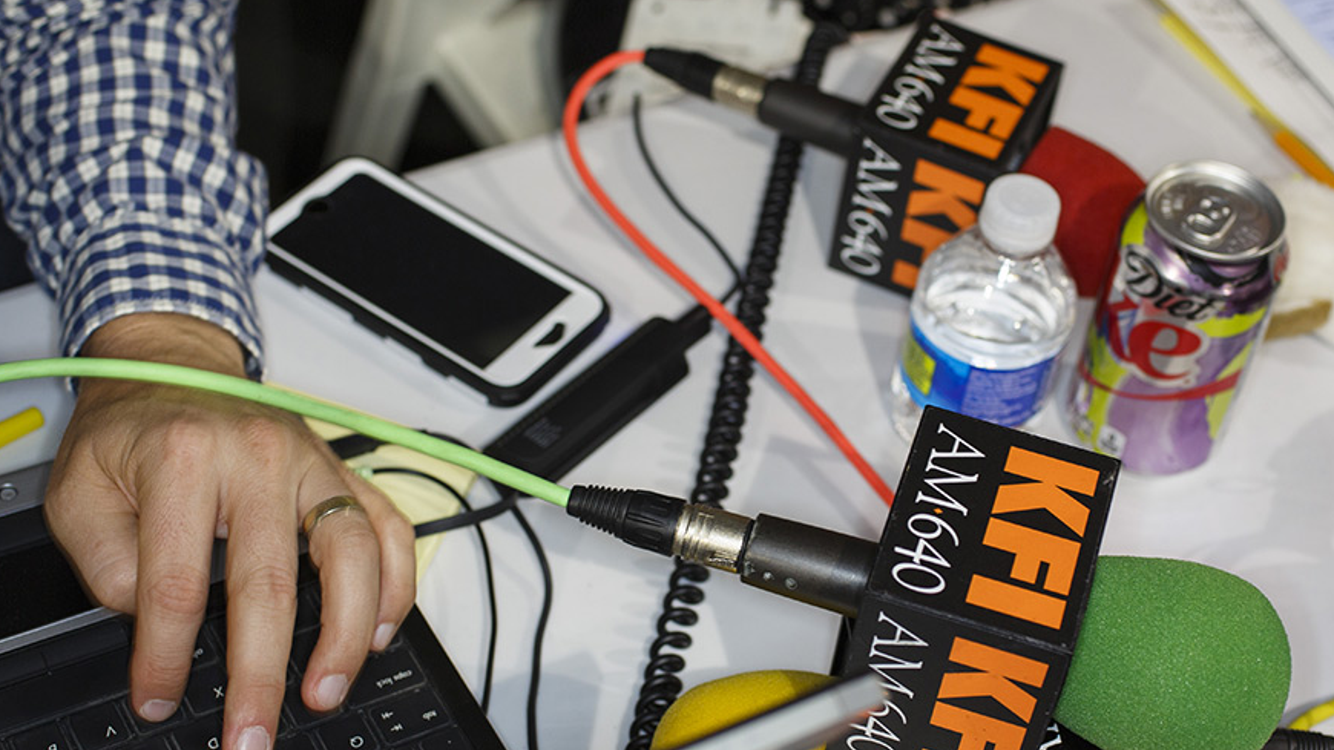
What's the overall length of the purple soda can at [1179, 316] in centimeters? Return JSON.
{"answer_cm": 10.8}

Depth check: which is nearer the camera, the black coiled cable at [722, 421] or the black mic cube at [975, 605]? Return JSON.
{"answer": "black mic cube"}

Please work out how wide the white smartphone at [434, 279] is. (Unit: centimeters) Return JSON.
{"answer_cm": 5.5}

Camera distance of the purple soda can at [1179, 316] in centimeters? Return JSON.
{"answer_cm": 65.5}

